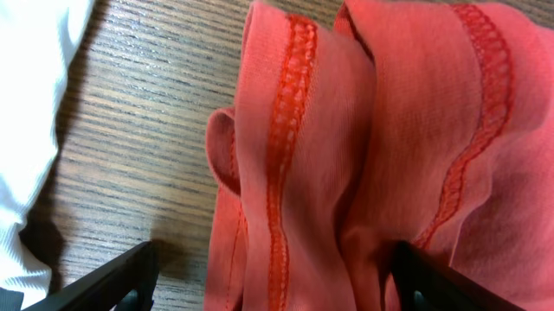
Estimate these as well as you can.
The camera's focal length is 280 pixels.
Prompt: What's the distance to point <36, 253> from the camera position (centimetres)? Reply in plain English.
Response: Point <36, 253> sits 9.4 cm from the camera.

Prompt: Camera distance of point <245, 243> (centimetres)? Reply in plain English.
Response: Point <245, 243> is at a depth of 9.3 cm.

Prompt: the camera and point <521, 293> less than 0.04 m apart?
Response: No

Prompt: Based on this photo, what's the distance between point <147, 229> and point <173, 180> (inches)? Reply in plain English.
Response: The actual distance between point <147, 229> and point <173, 180> is close to 0.8 in.

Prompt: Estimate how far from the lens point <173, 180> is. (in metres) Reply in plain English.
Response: Point <173, 180> lies at roughly 0.093 m from the camera.

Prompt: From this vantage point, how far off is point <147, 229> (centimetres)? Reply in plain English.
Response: From the viewpoint of this photo, point <147, 229> is 9.6 cm away.

